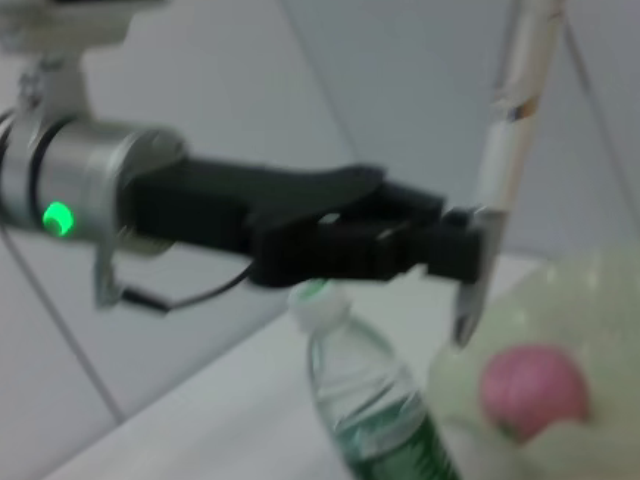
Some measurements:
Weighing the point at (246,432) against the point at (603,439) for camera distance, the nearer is the point at (603,439).
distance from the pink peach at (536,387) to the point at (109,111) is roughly 546 mm
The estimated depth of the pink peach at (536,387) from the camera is 558 mm.
